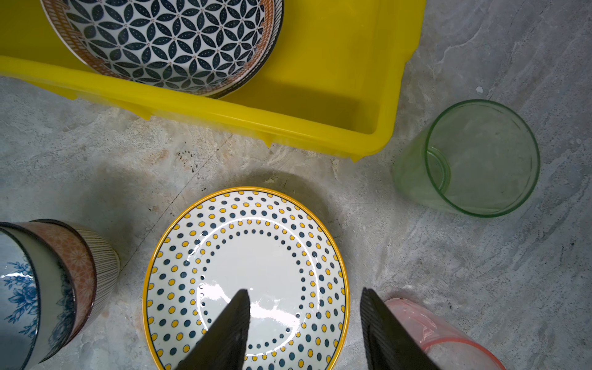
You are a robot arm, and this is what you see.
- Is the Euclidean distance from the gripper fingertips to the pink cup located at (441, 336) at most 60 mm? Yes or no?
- no
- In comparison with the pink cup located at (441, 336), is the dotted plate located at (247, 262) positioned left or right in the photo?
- left
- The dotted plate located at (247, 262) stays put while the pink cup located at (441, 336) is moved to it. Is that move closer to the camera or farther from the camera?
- farther
